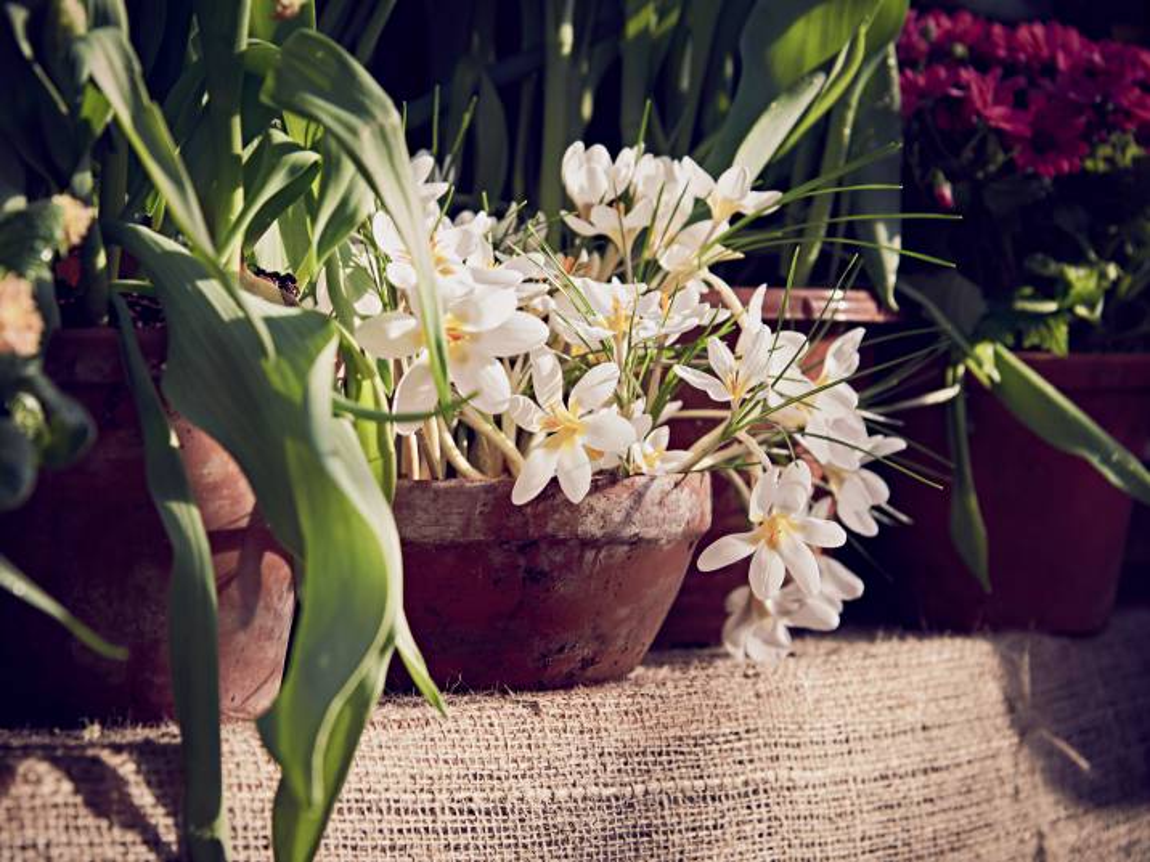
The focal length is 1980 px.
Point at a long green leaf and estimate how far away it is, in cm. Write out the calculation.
Location: (185, 612)
Opposite edges: (113, 294), (219, 857)
Apparent size = sqrt((219 - 113)^2 + (857 - 294)^2) = 573 px
Actual size: about 22.9 cm
Depth = focal length * actual size / apparent size = 1980 * 22.9 / 573 = 79.1 cm
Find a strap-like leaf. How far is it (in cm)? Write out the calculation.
Location: (293, 504)
Opposite edges: (167, 239), (302, 856)
Apparent size = sqrt((302 - 167)^2 + (856 - 239)^2) = 632 px
Actual size: about 24.1 cm
Depth = focal length * actual size / apparent size = 1980 * 24.1 / 632 = 75.5 cm
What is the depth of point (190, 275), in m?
0.805
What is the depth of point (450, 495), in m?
0.931
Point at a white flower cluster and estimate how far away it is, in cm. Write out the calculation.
Location: (623, 370)
Opposite edges: (378, 215), (874, 528)
Apparent size = sqrt((874 - 378)^2 + (528 - 215)^2) = 587 px
Actual size: about 28.8 cm
Depth = focal length * actual size / apparent size = 1980 * 28.8 / 587 = 97.1 cm
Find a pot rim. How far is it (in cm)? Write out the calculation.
Location: (553, 511)
Opposite edges: (395, 514), (710, 508)
Apparent size = sqrt((710 - 395)^2 + (514 - 508)^2) = 315 px
Actual size: about 14.9 cm
Depth = focal length * actual size / apparent size = 1980 * 14.9 / 315 = 93.7 cm
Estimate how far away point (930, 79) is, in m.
1.237
